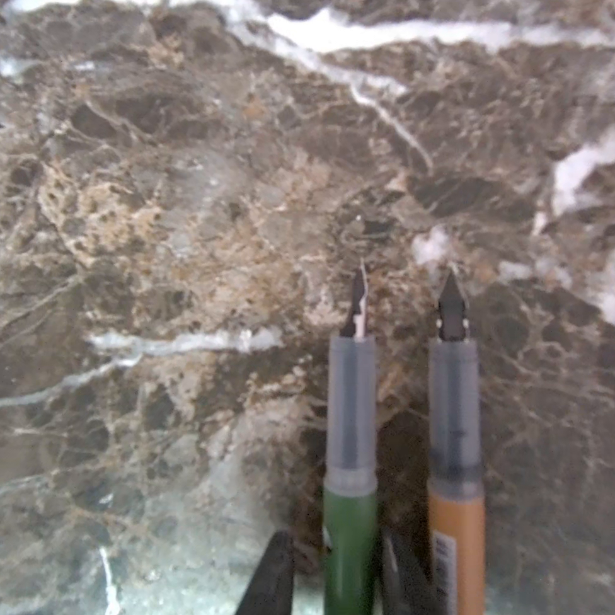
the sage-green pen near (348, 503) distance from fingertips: 1.0 centimeters.
